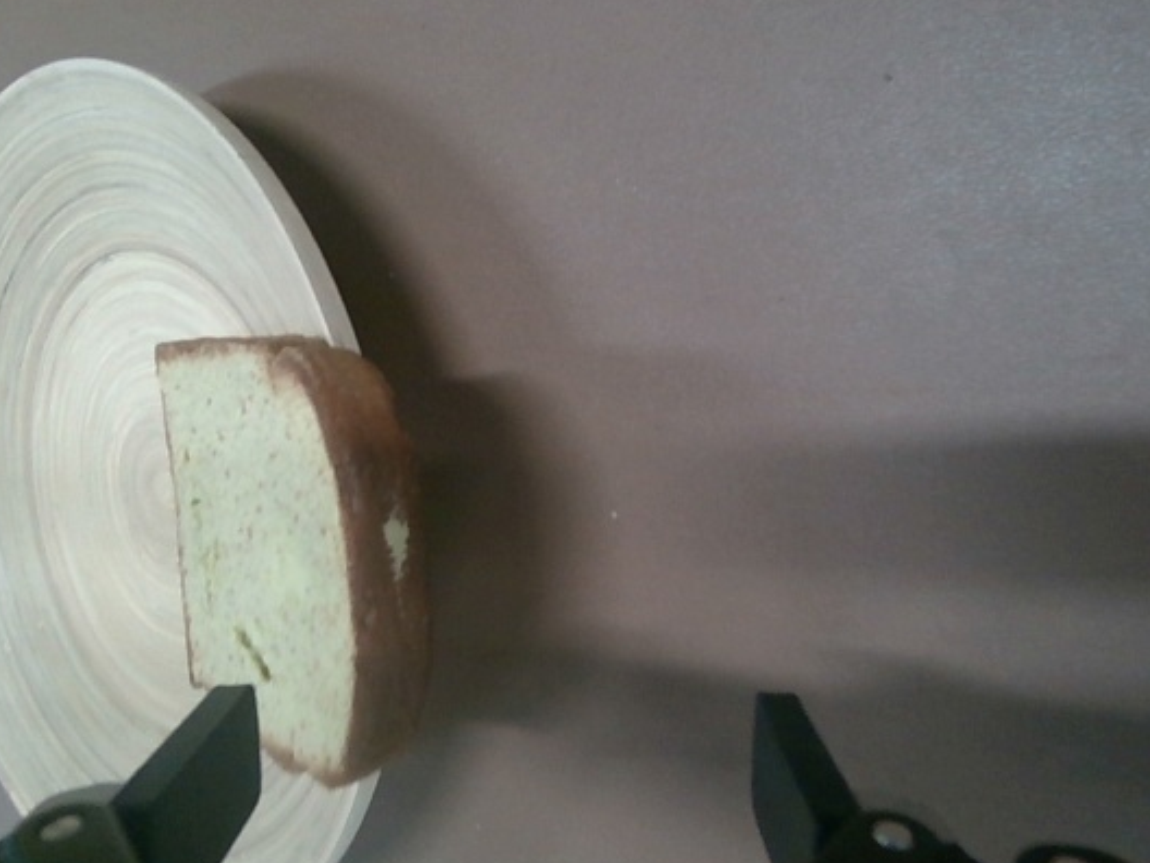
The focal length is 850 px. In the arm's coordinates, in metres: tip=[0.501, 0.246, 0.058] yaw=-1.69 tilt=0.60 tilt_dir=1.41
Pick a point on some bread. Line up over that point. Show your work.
Bread: pixel (306, 600)
Spot straight below the gripper: (662, 623)
Offset right in the picture: about -0.061 m
Offset up in the picture: about 0.013 m
Picture right, in the arm's axes = (cos(yaw), sin(yaw)) = (cos(-1.69), sin(-1.69)) = (-0.119, -0.993)
Picture up, in the arm's axes = (-sin(yaw), cos(yaw)) = (0.993, -0.119)
Move = offset right * picture right + offset up * picture up = -0.061 * (-0.119, -0.993) + 0.013 * (0.993, -0.119) = (0.020, 0.059) m
Target = tip + move = (0.501, 0.246) + (0.020, 0.059) = (0.521, 0.305) m
Distance to move = sqrt(0.020^2 + 0.059^2) = 0.062 m
Lined up before moving (within 0.02 m)? 0.062 >= 0.02, so no
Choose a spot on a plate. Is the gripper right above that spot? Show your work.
Plate: pixel (107, 221)
Spot straight below the gripper: (662, 623)
Offset right in the picture: about -0.214 m
Offset up in the picture: about 0.116 m
Picture right, in the arm's axes = (cos(yaw), sin(yaw)) = (cos(-1.69), sin(-1.69)) = (-0.119, -0.993)
Picture up, in the arm's axes = (-sin(yaw), cos(yaw)) = (0.993, -0.119)
Move = offset right * picture right + offset up * picture up = -0.214 * (-0.119, -0.993) + 0.116 * (0.993, -0.119) = (0.141, 0.199) m
Target = tip + move = (0.501, 0.246) + (0.141, 0.199) = (0.642, 0.445) m
Distance to move = sqrt(0.141^2 + 0.199^2) = 0.244 m
Lined up (within 0.02 m)? 0.244 >= 0.02, so no
